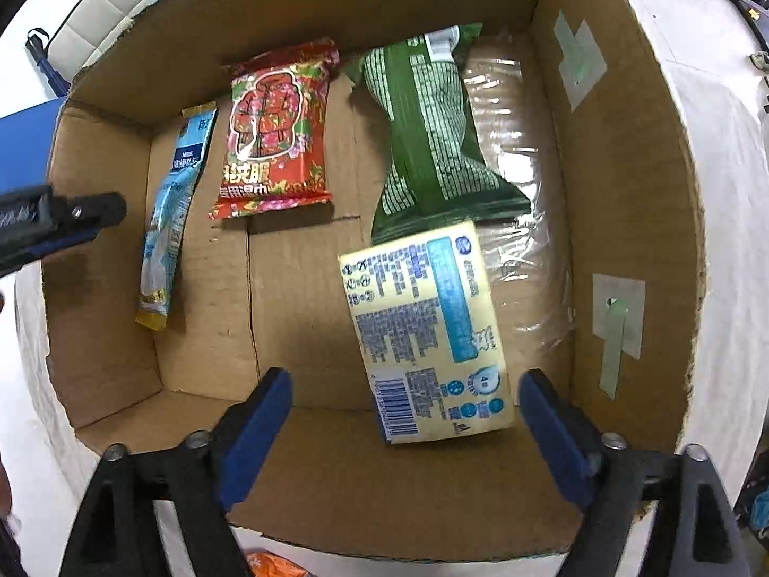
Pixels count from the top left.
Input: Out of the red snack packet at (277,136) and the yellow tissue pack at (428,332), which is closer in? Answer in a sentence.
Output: Of the yellow tissue pack at (428,332) and the red snack packet at (277,136), the one nearer the lens is the yellow tissue pack.
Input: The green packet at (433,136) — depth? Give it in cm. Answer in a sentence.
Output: The green packet at (433,136) lies at roughly 13 cm from the camera.
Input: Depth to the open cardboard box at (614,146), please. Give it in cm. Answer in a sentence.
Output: From the viewpoint of this photo, the open cardboard box at (614,146) is 10 cm away.
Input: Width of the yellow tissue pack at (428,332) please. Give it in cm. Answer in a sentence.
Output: The width of the yellow tissue pack at (428,332) is 6 cm.
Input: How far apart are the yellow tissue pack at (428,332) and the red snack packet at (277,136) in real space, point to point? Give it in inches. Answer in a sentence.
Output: In the real scene, the yellow tissue pack at (428,332) and the red snack packet at (277,136) are separated by 5 in, point to point.
